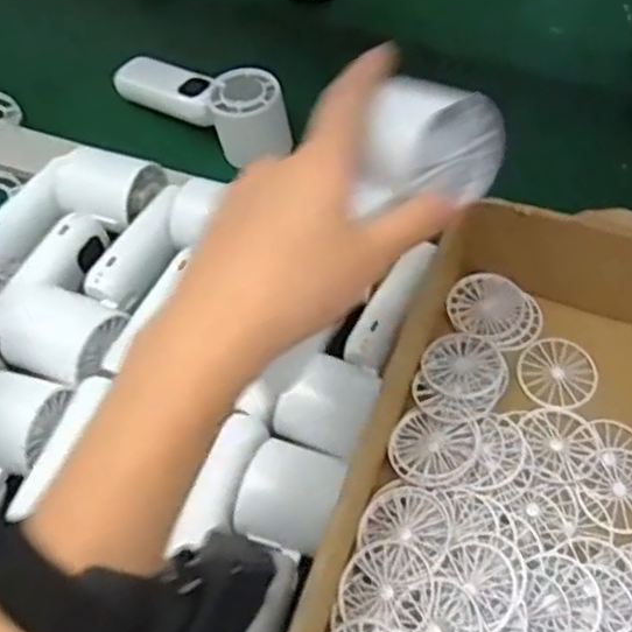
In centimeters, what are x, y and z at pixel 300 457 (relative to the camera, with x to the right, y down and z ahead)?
(-0.6, 7.7, 40.6)

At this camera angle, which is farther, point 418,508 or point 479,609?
point 418,508

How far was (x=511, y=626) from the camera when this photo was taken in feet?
1.149

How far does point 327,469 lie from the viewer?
0.405 metres

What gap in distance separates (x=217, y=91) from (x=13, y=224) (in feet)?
0.555

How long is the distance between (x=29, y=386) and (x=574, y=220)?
33.4cm

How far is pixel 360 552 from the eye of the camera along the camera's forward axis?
39.7cm

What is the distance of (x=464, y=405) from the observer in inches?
16.99

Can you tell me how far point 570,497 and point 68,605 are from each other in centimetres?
27.9

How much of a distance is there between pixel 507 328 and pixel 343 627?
0.694 feet

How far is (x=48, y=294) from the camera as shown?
0.488m

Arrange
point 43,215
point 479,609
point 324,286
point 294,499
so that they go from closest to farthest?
point 324,286, point 479,609, point 294,499, point 43,215

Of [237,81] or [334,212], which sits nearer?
[334,212]

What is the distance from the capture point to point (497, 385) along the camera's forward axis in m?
0.437

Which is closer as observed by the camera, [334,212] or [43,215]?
[334,212]

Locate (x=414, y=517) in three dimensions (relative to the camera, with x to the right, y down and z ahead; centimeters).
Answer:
(5.6, 11.2, 40.3)

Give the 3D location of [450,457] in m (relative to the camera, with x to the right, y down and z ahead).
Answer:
(0.079, 0.082, 0.415)

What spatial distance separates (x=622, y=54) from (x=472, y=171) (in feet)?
1.279

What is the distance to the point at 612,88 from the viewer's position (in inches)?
23.34

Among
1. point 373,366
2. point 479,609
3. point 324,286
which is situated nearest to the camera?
point 324,286

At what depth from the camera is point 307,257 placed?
28.6 centimetres

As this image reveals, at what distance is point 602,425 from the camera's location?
1.415ft

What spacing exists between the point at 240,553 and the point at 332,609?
0.112 metres
